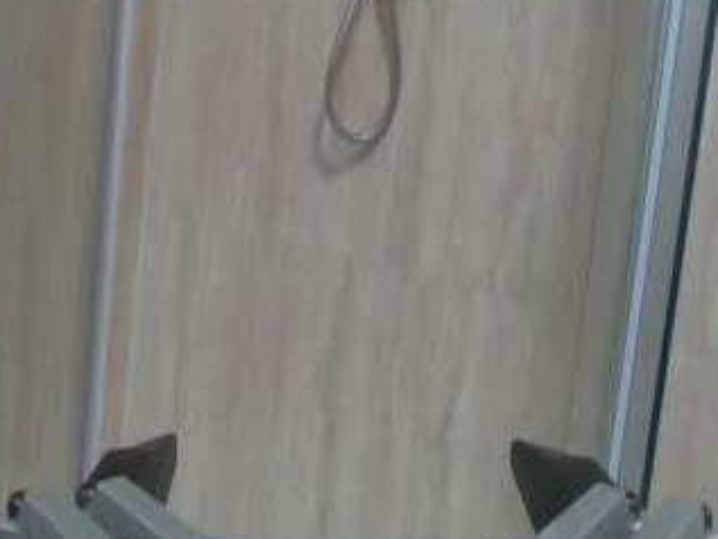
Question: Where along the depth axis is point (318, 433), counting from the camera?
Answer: Somewhere near 4.1 ft.

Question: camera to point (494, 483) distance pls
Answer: 3.9 ft from the camera.

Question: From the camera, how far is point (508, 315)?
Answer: About 3.8 ft from the camera.

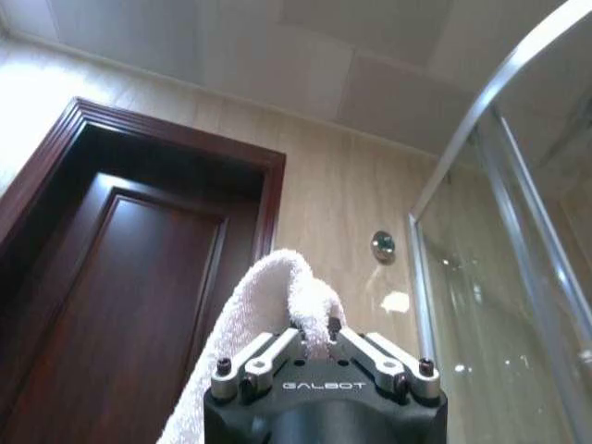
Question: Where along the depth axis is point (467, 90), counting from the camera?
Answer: Somewhere near 3.9 ft.

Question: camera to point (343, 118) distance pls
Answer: 4.4 ft from the camera.

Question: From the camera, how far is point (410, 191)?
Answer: About 4.2 ft from the camera.

